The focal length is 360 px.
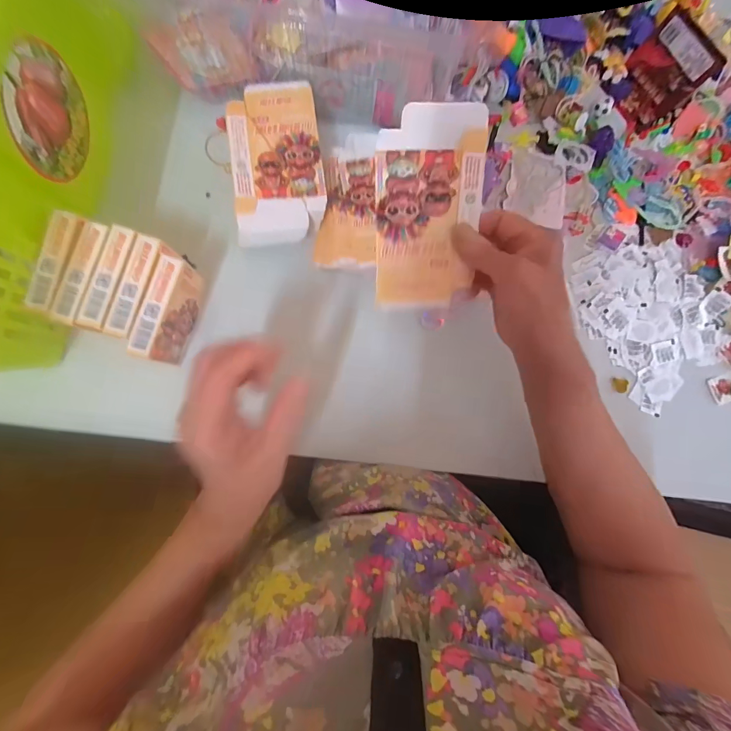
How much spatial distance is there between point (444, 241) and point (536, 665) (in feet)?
0.908

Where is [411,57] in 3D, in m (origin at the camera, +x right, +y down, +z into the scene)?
(0.050, -0.326, 0.373)

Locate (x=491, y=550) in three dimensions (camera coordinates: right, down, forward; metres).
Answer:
(0.104, 0.151, 0.292)

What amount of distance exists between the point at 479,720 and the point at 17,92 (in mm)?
476

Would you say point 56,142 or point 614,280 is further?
point 614,280

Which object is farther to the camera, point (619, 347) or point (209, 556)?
point (619, 347)

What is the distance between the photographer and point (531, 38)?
0.392 metres

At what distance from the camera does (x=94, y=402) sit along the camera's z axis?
1.574 feet

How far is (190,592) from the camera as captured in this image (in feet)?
0.866

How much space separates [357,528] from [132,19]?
0.553m

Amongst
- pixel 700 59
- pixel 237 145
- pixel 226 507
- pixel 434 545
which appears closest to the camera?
pixel 226 507

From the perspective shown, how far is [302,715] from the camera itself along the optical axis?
164 millimetres

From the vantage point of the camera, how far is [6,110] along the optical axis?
0.820ft

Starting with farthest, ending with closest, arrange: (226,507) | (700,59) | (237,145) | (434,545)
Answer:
(700,59), (237,145), (434,545), (226,507)

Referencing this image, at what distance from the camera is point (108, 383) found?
0.490m

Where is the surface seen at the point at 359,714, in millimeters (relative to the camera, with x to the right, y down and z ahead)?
(-2, 161, 165)

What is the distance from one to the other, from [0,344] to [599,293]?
1.813ft

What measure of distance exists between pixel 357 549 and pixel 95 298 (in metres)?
0.293

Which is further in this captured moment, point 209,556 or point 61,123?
point 61,123

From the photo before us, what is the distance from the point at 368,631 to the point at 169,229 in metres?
0.392

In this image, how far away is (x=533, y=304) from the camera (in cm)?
26.3

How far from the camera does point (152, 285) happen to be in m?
0.303

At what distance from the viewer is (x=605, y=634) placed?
0.902ft
